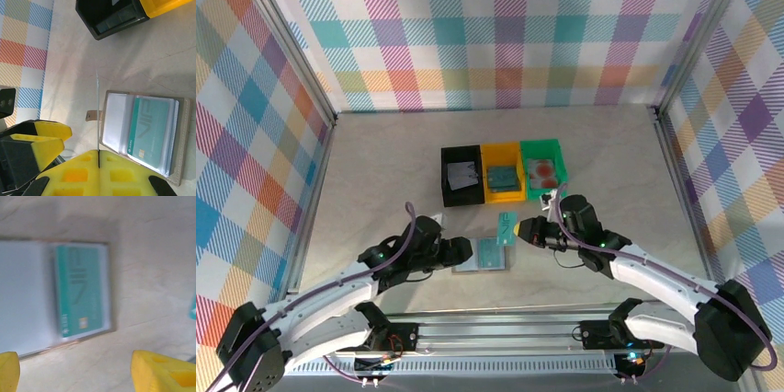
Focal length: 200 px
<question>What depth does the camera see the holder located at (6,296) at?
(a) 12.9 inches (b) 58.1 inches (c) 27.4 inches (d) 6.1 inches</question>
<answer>(d)</answer>
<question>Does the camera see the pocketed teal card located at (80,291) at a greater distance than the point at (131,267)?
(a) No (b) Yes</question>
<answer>(a)</answer>
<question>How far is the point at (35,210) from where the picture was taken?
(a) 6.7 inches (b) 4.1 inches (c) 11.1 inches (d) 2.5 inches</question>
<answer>(a)</answer>
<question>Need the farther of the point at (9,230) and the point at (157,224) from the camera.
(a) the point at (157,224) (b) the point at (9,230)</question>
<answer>(a)</answer>
